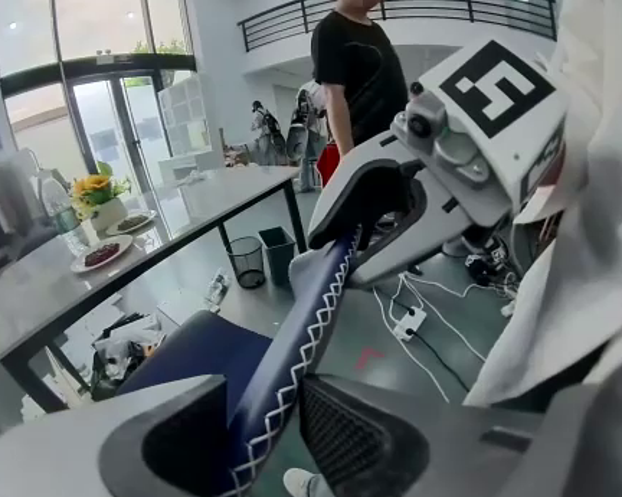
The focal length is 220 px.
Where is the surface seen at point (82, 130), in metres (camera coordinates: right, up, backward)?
(-3.304, 1.947, -1.965)

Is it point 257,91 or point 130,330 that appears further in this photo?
point 257,91

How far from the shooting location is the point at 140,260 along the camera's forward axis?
33.9cm

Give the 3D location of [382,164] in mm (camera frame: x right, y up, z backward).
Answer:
(56, 64, -166)

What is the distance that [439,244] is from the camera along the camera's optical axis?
0.137m

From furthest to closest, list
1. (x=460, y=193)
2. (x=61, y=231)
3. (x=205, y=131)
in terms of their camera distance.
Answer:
(x=205, y=131), (x=61, y=231), (x=460, y=193)

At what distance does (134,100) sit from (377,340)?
4797 millimetres

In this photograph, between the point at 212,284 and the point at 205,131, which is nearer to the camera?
the point at 212,284

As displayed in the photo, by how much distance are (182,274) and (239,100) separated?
15.750ft

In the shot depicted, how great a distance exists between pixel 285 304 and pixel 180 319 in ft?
2.183

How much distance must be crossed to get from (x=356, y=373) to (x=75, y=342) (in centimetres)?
177.4

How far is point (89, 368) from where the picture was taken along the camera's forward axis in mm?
641

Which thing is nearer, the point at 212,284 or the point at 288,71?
the point at 212,284

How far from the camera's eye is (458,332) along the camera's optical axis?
109.5 cm

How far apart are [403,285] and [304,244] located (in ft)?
2.455

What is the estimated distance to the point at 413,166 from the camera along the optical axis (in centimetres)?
15.8

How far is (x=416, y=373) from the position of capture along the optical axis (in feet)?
2.985

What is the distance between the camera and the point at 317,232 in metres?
0.179

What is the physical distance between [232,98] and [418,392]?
18.953ft

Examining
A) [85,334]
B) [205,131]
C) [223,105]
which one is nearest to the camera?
[85,334]

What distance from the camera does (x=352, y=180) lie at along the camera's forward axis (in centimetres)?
17.5

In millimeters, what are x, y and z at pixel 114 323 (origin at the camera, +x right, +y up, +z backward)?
(-1300, -498, -1028)

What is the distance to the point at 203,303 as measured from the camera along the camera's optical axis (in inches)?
49.26
